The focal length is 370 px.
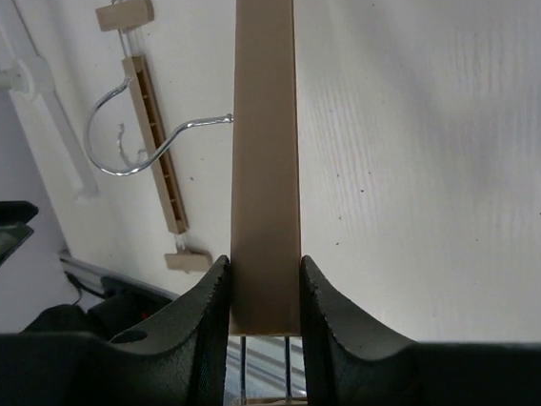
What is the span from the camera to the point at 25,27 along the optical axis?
51.8 centimetres

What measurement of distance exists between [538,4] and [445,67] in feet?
0.151

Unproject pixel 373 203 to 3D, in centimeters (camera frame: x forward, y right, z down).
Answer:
(25.8, 7.2, 0.0)

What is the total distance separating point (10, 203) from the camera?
0.292 m

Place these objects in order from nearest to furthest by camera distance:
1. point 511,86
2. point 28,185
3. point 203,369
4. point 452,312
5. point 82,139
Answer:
point 203,369
point 511,86
point 452,312
point 82,139
point 28,185

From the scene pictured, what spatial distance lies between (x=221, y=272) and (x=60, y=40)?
0.481 metres

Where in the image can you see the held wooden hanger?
(265,150)

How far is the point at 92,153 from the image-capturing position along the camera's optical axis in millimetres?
510

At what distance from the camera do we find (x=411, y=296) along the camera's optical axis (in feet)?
0.862

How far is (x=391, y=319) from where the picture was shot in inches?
11.05

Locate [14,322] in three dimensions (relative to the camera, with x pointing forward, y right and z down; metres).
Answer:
(0.735, -0.507, 0.237)

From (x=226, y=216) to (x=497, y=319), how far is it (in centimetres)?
24.1

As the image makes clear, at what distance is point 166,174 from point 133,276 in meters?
0.244

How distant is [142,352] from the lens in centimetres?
6.1

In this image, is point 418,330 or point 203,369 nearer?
point 203,369

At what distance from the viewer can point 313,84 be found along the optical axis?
25.7 cm

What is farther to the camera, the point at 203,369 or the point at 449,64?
the point at 449,64

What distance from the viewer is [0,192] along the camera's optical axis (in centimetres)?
70.4
